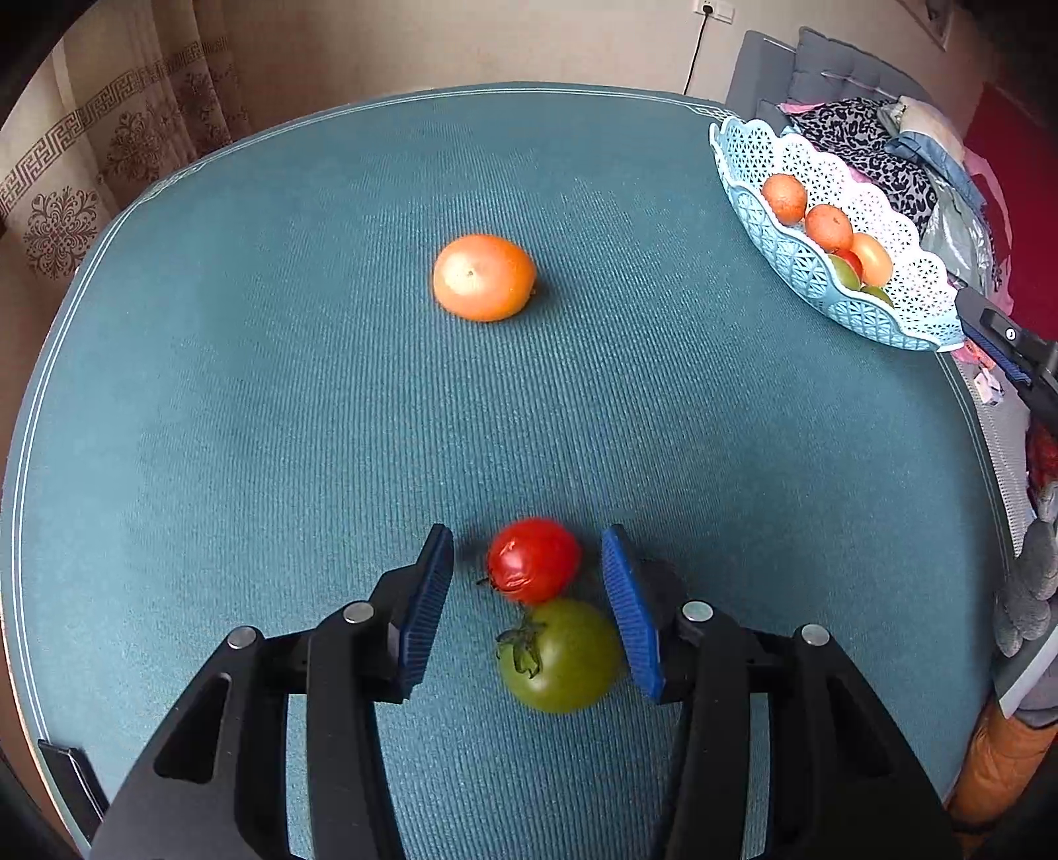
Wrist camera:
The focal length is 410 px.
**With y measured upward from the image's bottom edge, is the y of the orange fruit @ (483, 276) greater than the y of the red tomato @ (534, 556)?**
yes

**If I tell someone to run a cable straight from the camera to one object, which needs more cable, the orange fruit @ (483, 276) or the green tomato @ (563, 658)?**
the orange fruit

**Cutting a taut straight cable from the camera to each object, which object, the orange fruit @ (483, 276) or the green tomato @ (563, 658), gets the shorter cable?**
the green tomato

